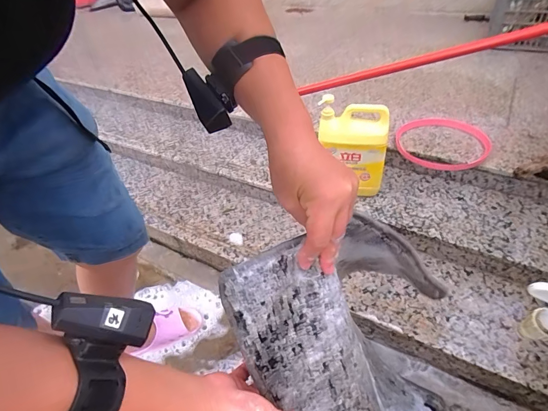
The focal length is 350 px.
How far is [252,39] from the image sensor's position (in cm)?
34.8

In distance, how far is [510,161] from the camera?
3.013 feet

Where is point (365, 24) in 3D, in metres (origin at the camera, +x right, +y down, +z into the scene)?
(0.455, -0.900, 1.729)

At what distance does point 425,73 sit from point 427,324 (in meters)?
1.001

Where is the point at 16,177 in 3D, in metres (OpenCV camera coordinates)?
(-0.312, -0.034, 0.423)

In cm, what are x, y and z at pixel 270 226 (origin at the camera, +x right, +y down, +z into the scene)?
(-1.0, 6.1, 103.4)

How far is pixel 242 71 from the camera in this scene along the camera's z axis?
34.6cm

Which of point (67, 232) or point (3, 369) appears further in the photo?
point (67, 232)

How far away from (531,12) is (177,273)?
1.600 metres

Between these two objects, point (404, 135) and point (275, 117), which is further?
point (404, 135)

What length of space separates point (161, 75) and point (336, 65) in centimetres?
77.4

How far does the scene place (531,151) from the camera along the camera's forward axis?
3.049ft

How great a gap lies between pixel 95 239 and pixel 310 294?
0.372 m

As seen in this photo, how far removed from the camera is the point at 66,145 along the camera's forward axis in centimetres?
43.7

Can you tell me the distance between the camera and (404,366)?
0.797m

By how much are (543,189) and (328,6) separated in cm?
157.3

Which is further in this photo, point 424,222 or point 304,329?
point 424,222

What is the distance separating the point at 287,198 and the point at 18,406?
0.242m

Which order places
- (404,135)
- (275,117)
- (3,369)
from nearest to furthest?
(3,369)
(275,117)
(404,135)

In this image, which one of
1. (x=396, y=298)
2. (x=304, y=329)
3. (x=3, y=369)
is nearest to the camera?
(x=3, y=369)

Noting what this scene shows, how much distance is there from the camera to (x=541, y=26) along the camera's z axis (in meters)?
1.331

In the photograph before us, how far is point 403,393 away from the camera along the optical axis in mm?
753

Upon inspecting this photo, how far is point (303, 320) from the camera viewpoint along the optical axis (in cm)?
37.1
